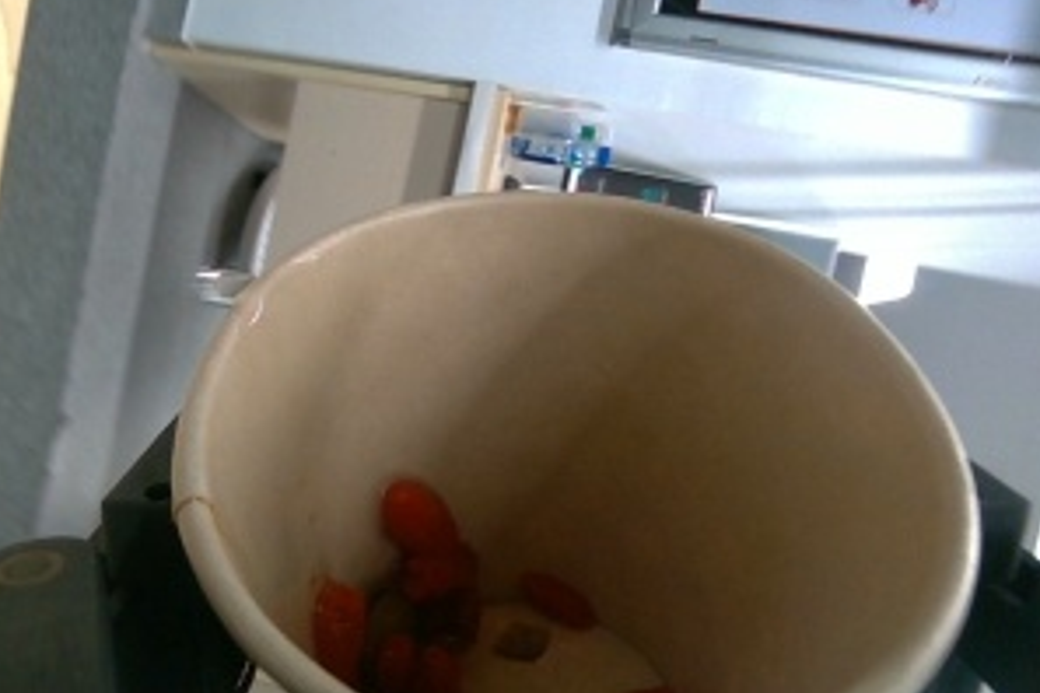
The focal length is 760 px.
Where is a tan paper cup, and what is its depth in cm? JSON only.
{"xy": [569, 355], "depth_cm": 12.5}
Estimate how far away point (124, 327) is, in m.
1.641
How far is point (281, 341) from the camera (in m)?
0.089
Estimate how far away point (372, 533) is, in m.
0.126
